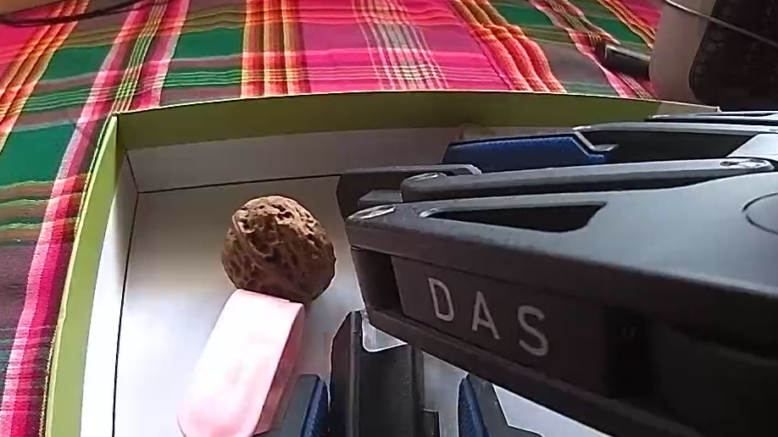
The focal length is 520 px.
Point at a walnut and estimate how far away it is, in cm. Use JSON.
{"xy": [275, 249], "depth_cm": 13.0}
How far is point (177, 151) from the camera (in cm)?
16.0
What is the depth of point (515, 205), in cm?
6.7
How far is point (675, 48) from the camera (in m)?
0.227
